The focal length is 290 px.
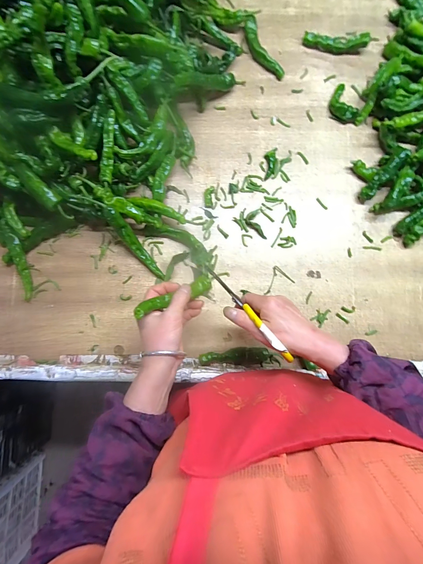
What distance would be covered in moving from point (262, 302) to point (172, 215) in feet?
0.769

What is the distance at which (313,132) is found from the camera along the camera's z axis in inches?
22.27

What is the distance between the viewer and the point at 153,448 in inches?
13.23

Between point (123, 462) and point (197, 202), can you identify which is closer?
point (123, 462)

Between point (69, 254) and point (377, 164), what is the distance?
0.608 meters

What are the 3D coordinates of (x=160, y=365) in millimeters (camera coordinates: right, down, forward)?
(-64, 104, 359)

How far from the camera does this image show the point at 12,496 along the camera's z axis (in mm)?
1053

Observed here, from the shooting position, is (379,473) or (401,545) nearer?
(401,545)

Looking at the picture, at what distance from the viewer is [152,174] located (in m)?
0.531

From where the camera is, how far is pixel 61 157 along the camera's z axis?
1.481 ft

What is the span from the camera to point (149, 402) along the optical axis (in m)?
0.349

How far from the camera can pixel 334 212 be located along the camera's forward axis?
551mm

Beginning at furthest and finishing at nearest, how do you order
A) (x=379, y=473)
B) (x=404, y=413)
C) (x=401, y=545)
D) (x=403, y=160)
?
(x=403, y=160)
(x=404, y=413)
(x=379, y=473)
(x=401, y=545)

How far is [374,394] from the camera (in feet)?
1.080

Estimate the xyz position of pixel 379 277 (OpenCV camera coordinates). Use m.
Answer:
(0.313, -0.009, 0.538)

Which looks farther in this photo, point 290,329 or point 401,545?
point 290,329

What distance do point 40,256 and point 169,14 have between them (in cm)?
48.0

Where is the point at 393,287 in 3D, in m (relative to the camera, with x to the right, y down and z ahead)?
(0.339, 0.011, 0.538)

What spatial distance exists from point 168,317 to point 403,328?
0.440m

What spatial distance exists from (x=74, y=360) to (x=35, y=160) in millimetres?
340

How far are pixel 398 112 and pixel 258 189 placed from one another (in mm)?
285

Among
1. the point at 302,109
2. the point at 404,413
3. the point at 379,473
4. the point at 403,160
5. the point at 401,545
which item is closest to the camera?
the point at 401,545

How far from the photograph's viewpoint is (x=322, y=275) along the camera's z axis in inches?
21.19
